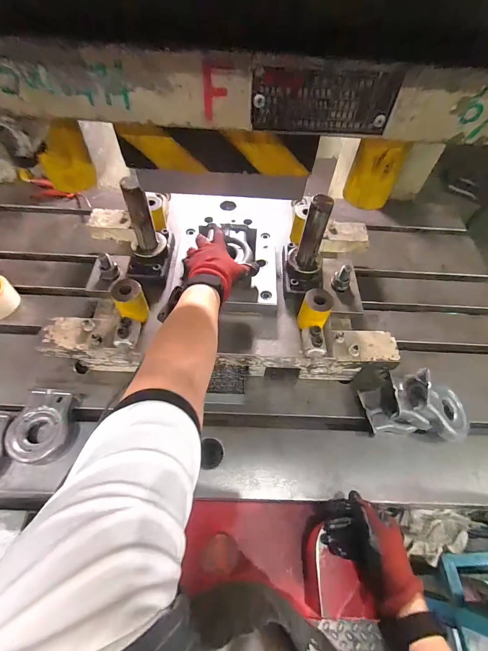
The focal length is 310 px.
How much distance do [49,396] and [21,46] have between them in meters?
0.52

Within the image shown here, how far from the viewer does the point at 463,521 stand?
71.3cm

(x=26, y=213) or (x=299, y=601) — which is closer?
(x=299, y=601)

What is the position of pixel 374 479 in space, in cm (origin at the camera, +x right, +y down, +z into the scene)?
(23.9, 28.2, 57.1)

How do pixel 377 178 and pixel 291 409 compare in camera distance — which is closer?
pixel 377 178

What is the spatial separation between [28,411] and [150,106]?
0.56 meters

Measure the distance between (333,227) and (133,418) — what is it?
660 mm

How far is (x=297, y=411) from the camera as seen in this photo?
0.59 m

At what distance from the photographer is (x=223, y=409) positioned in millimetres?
564

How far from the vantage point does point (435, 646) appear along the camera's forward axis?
34.5cm

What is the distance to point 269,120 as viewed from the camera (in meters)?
0.23

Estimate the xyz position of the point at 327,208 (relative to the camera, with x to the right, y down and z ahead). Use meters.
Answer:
(0.137, -0.190, 0.508)

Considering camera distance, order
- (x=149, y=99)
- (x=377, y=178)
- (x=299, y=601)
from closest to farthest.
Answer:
(x=149, y=99) < (x=377, y=178) < (x=299, y=601)

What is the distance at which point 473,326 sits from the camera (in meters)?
0.73

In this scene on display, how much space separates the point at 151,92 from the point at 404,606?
22.97 inches

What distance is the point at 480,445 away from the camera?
0.58 m

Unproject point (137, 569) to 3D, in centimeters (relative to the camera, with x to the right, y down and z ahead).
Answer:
(-5.7, 13.0, 16.6)

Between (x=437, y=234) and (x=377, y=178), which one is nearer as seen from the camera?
(x=377, y=178)

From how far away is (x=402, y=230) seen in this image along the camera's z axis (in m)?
0.94

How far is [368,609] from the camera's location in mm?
429

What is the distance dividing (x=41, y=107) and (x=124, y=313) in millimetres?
347

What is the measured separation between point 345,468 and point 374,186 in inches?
18.94

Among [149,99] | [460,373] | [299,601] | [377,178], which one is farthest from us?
[460,373]
